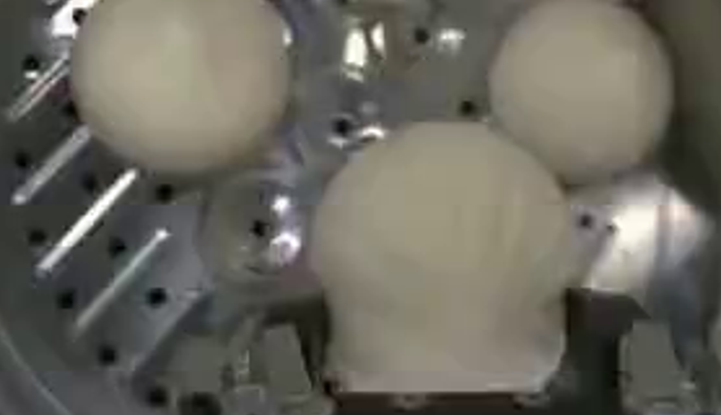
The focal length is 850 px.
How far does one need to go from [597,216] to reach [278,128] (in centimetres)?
13.2

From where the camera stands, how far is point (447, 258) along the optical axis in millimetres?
190

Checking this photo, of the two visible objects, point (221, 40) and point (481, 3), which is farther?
point (481, 3)

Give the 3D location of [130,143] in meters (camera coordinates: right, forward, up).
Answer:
(-0.078, 0.292, 0.022)

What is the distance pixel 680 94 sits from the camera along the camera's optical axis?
1.048ft

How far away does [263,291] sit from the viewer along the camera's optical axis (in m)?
0.32

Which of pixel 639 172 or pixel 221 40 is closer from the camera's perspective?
pixel 221 40

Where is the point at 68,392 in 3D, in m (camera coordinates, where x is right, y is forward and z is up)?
(-0.098, 0.300, -0.062)

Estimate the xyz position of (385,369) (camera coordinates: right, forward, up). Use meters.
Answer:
(0.006, 0.192, -0.035)

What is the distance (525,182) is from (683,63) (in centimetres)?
15.4

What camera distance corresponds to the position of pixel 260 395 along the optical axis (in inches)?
5.57

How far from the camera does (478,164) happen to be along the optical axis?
19.9cm

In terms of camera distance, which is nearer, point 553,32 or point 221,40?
point 221,40

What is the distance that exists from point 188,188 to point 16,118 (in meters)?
0.07

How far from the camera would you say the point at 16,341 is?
0.30m

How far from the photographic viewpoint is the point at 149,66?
0.918ft

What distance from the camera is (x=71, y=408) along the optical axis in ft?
0.98

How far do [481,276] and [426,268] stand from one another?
0.040 feet

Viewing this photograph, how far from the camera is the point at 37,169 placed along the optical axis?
31.1cm

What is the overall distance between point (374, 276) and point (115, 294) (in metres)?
0.15
